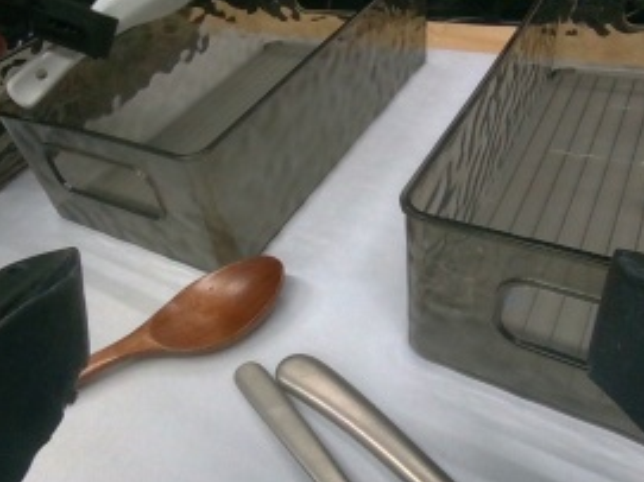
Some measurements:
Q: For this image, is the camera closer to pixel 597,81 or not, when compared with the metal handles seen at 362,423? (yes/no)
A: no
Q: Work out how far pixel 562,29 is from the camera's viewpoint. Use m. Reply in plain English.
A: The z-distance from the camera to pixel 562,29 is 0.341 m.
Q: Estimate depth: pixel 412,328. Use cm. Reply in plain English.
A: Pixel 412,328 has a depth from the camera of 20.4 cm.
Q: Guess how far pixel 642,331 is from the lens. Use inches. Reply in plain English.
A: Relative to the camera, pixel 642,331 sits at a depth of 3.2 in.
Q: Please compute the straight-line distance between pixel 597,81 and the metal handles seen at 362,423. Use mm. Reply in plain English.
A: The Euclidean distance from pixel 597,81 to the metal handles seen at 362,423 measures 278 mm.
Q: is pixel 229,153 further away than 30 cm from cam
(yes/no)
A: no
